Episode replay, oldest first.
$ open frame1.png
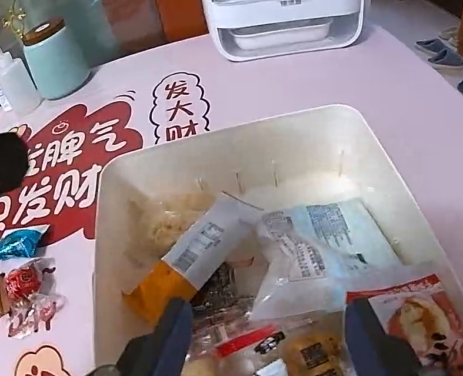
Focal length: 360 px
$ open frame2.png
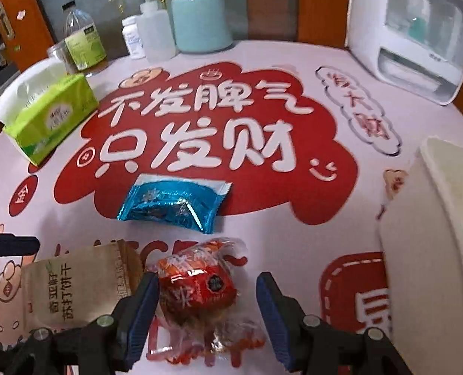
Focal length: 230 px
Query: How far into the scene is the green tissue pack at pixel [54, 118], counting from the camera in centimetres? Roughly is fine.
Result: 22 cm
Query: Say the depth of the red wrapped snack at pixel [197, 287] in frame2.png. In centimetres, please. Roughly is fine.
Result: 11 cm
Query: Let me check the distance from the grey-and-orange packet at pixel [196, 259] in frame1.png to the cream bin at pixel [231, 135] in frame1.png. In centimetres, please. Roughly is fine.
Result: 12 cm
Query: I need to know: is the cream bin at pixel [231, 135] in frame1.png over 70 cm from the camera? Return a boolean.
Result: false
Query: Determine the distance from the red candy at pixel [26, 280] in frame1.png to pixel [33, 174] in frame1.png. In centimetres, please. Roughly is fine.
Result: 21 cm
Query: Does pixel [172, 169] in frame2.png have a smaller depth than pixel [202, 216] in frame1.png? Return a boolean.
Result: true
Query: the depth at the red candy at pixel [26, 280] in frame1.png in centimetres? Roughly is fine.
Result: 33 cm
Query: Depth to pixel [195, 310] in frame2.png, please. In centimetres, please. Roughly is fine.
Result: 11 cm
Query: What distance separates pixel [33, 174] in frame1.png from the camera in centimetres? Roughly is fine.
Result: 48 cm
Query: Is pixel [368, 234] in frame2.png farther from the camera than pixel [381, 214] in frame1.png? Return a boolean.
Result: false
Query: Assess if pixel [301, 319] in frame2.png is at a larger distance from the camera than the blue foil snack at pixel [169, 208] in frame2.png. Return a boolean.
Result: false
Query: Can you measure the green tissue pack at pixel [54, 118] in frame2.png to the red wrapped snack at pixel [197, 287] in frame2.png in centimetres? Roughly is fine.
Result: 29 cm
